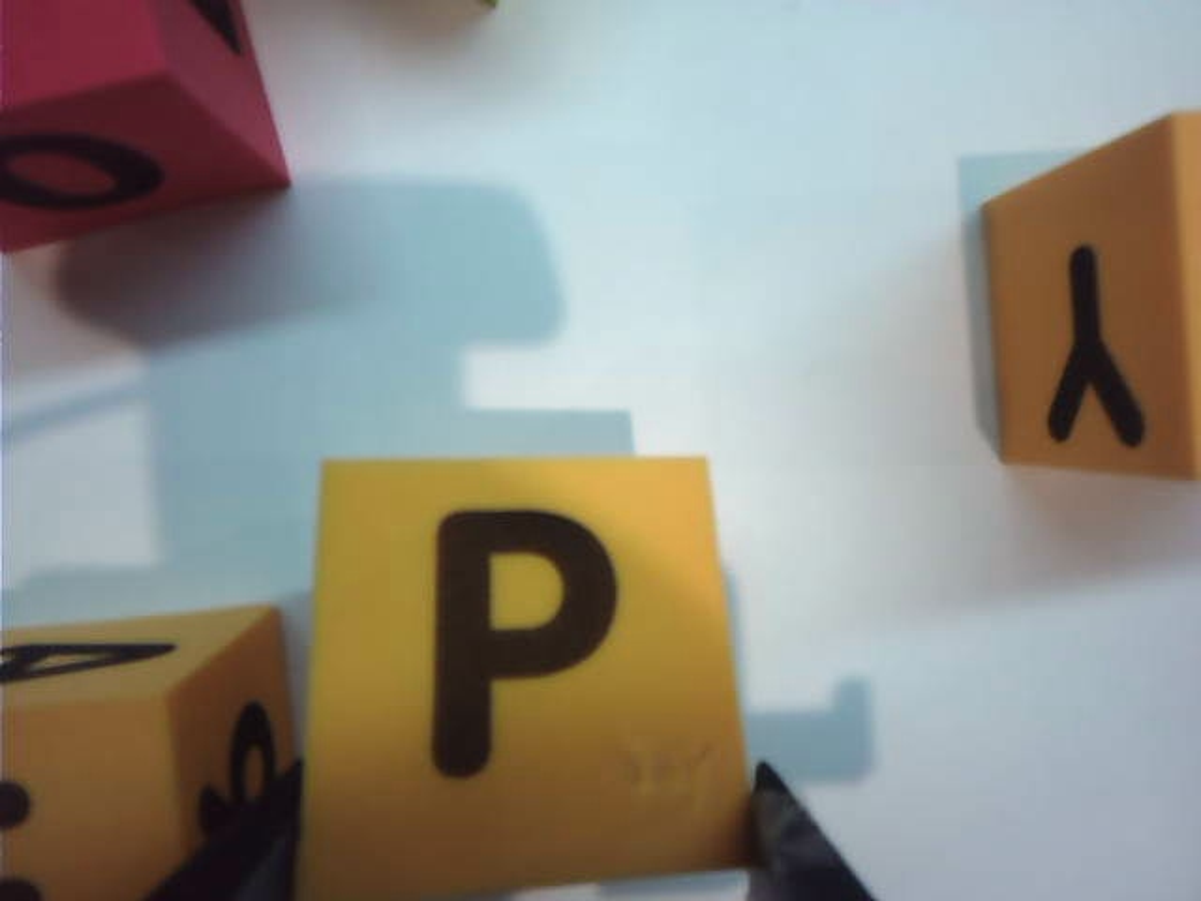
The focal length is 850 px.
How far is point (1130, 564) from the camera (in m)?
0.167
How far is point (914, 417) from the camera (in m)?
0.163
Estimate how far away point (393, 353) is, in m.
0.154
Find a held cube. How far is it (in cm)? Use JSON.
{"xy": [516, 667], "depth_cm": 9.6}
